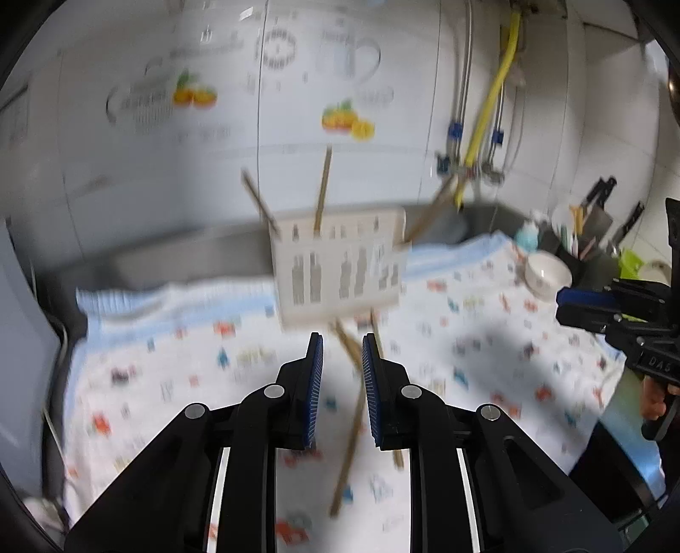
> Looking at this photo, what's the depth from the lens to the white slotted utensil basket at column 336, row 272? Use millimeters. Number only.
330
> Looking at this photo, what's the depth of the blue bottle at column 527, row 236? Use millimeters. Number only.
529
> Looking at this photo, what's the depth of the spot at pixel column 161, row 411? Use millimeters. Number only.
223
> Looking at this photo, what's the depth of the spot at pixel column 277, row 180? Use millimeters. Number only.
382
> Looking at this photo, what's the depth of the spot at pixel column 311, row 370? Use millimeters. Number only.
94
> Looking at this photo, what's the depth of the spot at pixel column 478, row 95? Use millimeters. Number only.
435
